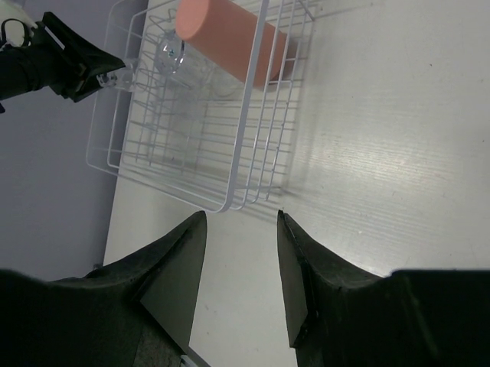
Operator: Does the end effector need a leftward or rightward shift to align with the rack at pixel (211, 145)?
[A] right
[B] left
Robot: [B]
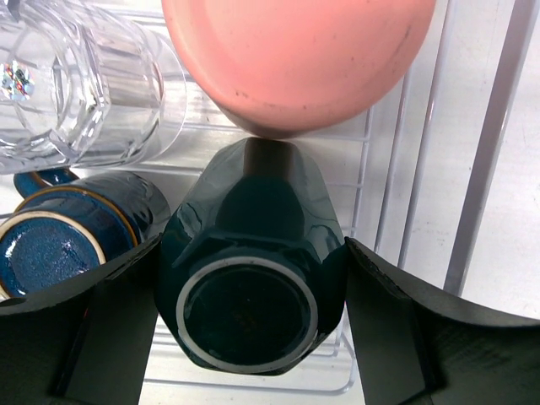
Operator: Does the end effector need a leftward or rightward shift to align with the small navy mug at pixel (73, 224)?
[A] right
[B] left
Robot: [B]
